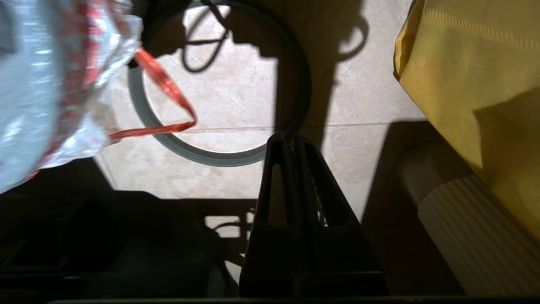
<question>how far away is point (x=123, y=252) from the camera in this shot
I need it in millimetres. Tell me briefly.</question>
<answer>Point (x=123, y=252) has a depth from the camera of 532 millimeters.</answer>
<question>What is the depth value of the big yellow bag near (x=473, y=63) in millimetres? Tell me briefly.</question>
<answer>The big yellow bag near (x=473, y=63) appears at a camera distance of 283 millimeters.</answer>
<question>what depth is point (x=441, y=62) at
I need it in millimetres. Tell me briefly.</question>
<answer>From where the picture was taken, point (x=441, y=62) is about 319 millimeters away.</answer>
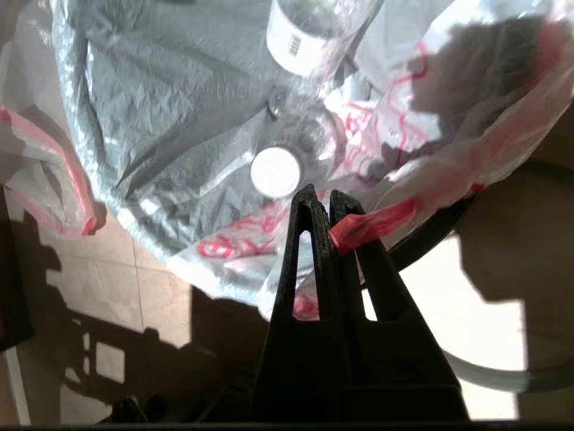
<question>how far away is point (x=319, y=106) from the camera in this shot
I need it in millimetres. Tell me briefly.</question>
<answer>Point (x=319, y=106) has a depth from the camera of 345 millimeters.</answer>
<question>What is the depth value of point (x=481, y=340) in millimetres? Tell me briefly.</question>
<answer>Point (x=481, y=340) appears at a camera distance of 445 millimeters.</answer>
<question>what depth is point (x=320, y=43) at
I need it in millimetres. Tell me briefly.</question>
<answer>From where the picture was taken, point (x=320, y=43) is about 259 millimeters away.</answer>
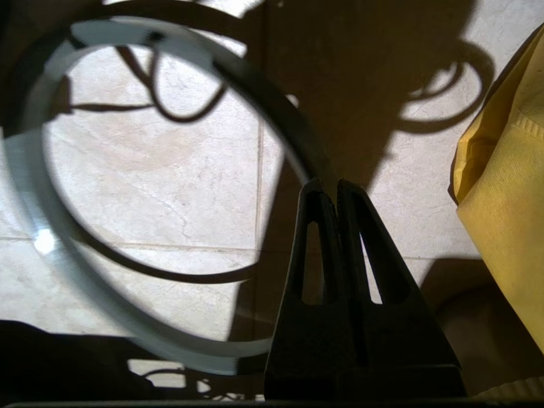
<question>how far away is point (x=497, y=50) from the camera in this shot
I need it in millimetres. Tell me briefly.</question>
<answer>Point (x=497, y=50) has a depth from the camera of 236 millimeters.</answer>
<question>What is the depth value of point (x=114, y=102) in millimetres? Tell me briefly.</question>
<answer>Point (x=114, y=102) appears at a camera distance of 276 millimeters.</answer>
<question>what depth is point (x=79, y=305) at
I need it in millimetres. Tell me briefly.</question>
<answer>From where the picture was taken, point (x=79, y=305) is about 421 millimeters away.</answer>
